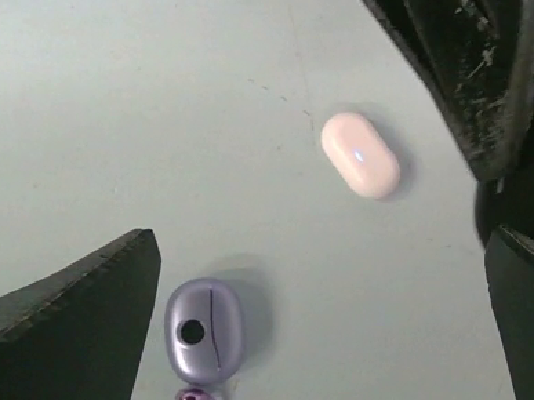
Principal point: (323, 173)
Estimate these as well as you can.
Question: What are the camera-frame x, y, z coordinates of the lavender earbud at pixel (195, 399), in cm? The axes are x right, y down, z forward.
Answer: (-7.7, 13.6, 35.6)

